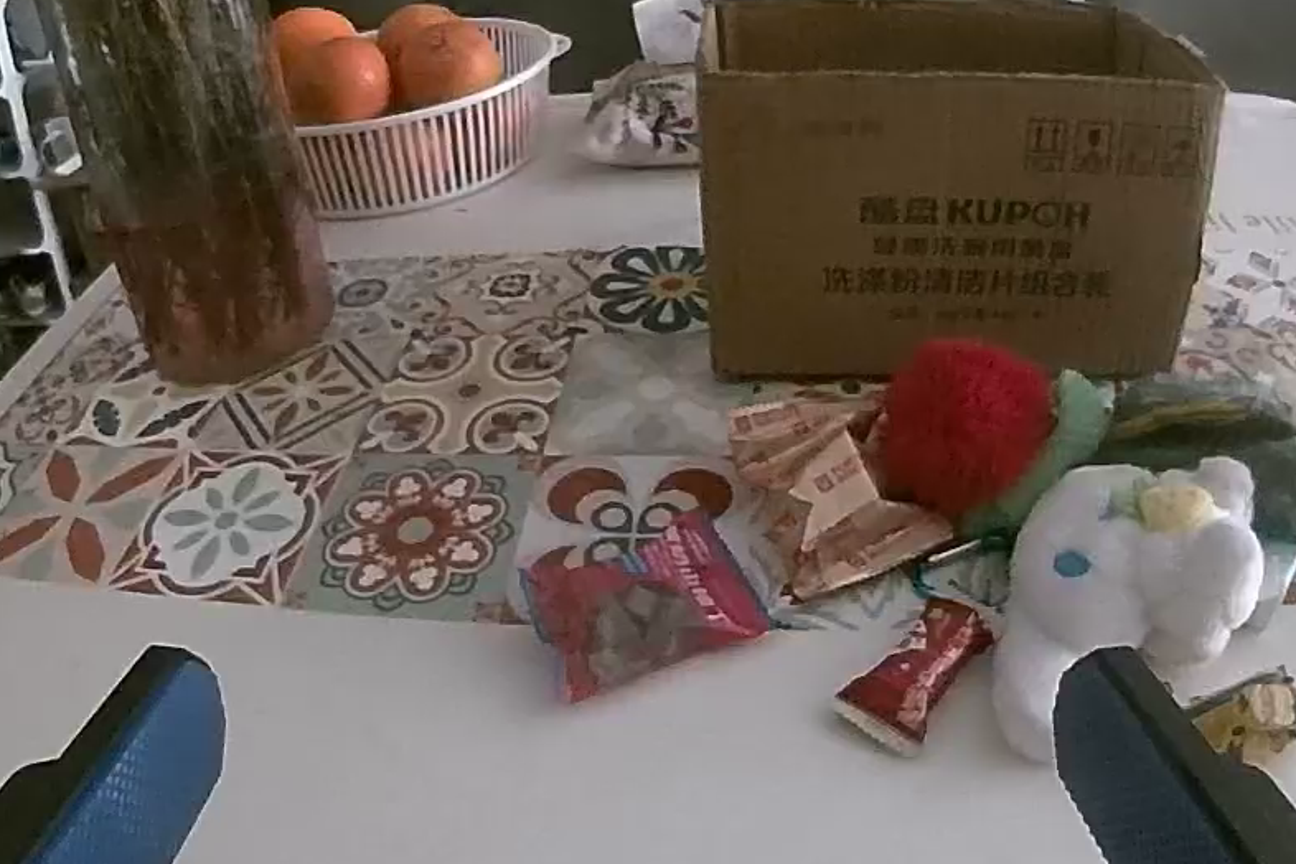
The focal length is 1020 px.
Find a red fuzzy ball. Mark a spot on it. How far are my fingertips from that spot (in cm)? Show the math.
Where the fingertips would meet: at (635, 631), depth ≈ 13.1 cm
Red fuzzy ball: at (965, 426), depth ≈ 36.4 cm
Forward = object depth - fingertip depth = 36.4 - 13.1 = 23.3 cm
Right of the fingertips ≈ 12.3 cm
Down from the fingertips ≈ -1.3 cm
Total distance = sqrt(forward^2 + right^2 + down^2) = sqrt(23.3^2 + 12.3^2 + (-1.3)^2) = 26.4 cm
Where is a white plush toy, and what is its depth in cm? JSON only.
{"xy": [1122, 553], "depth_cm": 30.6}
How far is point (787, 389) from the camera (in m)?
0.484
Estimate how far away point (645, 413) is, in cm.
47.9
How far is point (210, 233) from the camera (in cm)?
49.2
